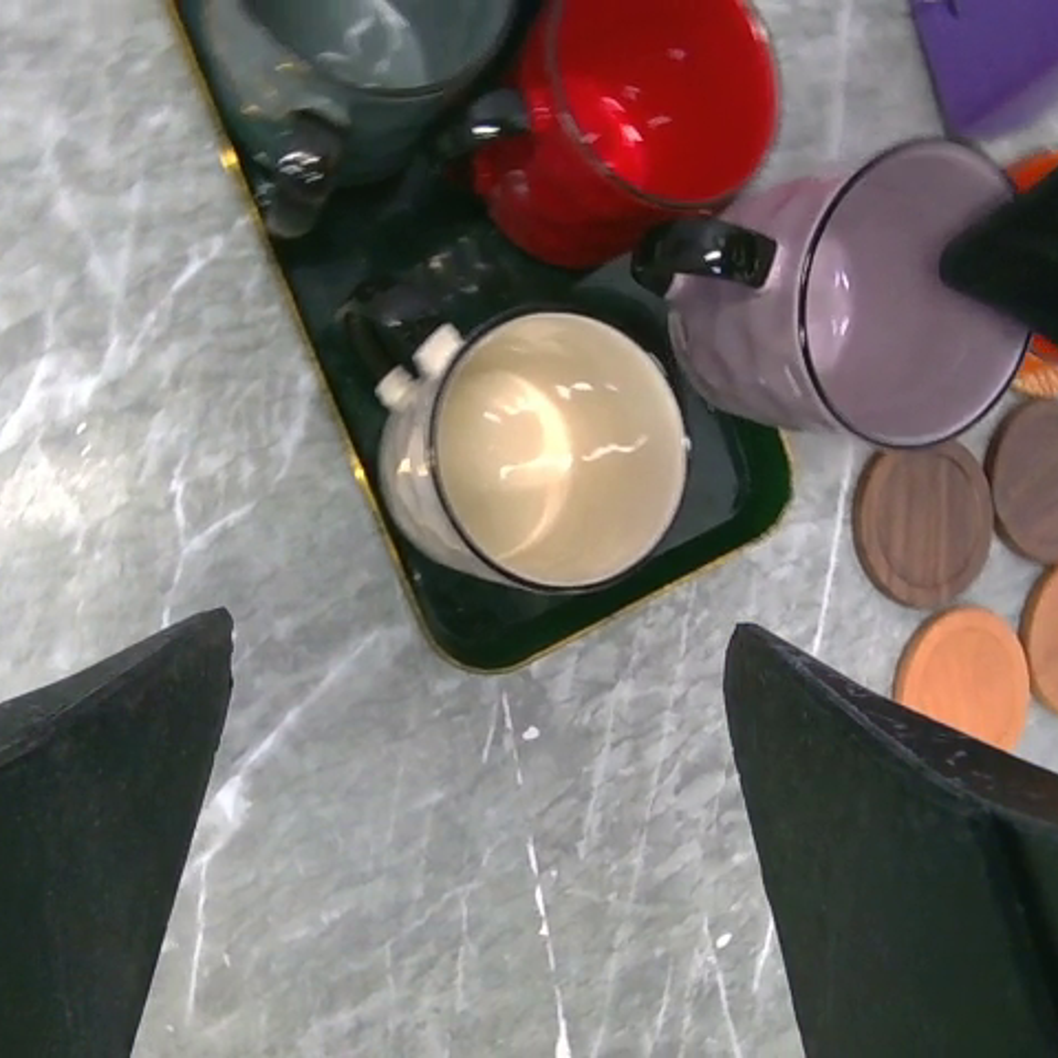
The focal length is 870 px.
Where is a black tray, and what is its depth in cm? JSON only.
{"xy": [486, 627], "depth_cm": 34.9}
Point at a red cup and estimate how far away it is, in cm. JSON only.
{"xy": [633, 122], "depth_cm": 34.5}
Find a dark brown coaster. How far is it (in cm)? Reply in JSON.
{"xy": [922, 512], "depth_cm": 43.0}
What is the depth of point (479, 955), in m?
0.35
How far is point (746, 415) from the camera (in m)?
0.30
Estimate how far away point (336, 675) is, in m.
0.33
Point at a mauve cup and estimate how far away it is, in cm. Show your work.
Pixel: (801, 318)
Edge pixels: (807, 179), (890, 446)
Size in pixels = √((890 − 807)² + (446 − 179)²) = 280 px
Real size ≈ 8.3 cm
Depth = focal length × real size ÷ size in pixels = 870 × 8.3 ÷ 280 = 25.8 cm
